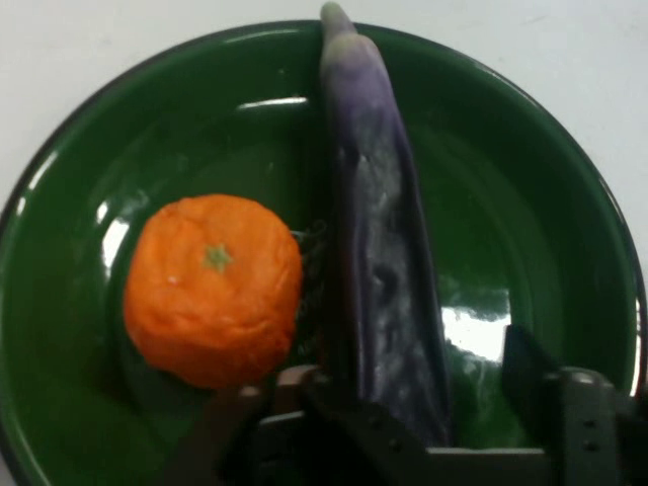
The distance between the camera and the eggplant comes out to 7.7 inches.
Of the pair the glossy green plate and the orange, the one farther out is the glossy green plate.
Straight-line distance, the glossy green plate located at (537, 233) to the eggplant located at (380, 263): 3.1 inches.
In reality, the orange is 2.2 inches wide.
